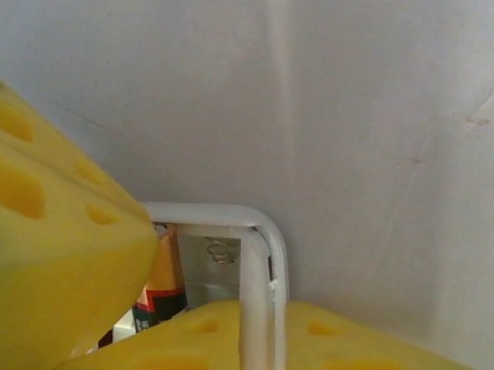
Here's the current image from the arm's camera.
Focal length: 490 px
TCP advance needed to reach the bare spring: 6 mm
planar fingertip move to the batteries at x=161, y=285: Left 19 mm; up 10 mm
